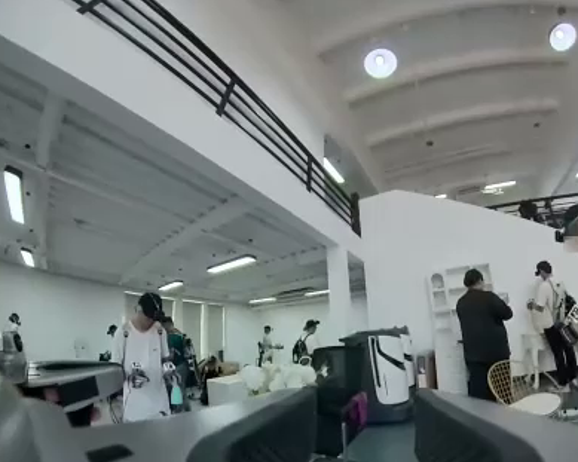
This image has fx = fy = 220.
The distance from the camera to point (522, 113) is 3.99 metres.
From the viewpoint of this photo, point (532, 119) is 3.94 metres away.
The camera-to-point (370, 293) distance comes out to 3.79 metres.
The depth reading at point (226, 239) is 3.79 metres.
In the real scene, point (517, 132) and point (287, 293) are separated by 8.84 metres, point to point.
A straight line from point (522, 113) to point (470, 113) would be 1.69 metres long.
